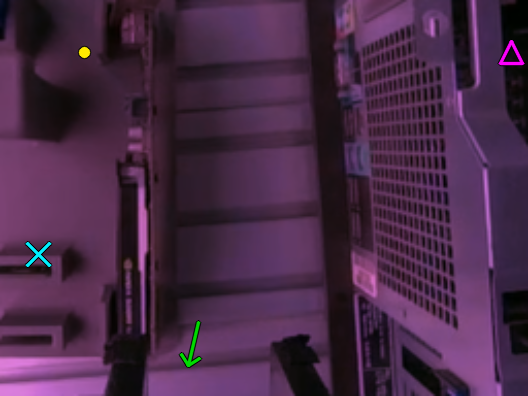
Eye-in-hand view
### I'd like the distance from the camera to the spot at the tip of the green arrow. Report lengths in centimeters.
~37.6 centimeters

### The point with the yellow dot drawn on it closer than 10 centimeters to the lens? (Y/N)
N

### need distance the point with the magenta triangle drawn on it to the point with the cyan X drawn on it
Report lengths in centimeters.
~27.0 centimeters

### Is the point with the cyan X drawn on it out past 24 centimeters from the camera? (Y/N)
Y

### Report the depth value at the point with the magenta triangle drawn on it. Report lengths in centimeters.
~36.9 centimeters

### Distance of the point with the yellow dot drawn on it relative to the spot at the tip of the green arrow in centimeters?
~18.2 centimeters

